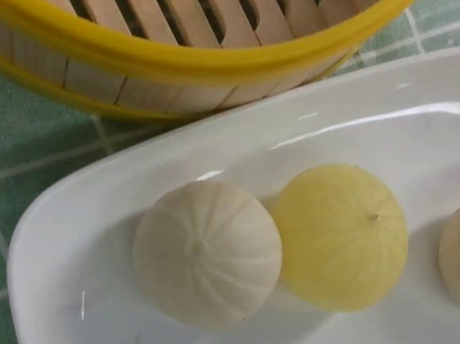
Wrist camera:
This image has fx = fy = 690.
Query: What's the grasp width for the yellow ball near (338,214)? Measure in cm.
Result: 4.6 centimetres
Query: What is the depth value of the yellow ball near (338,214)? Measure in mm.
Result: 236 millimetres
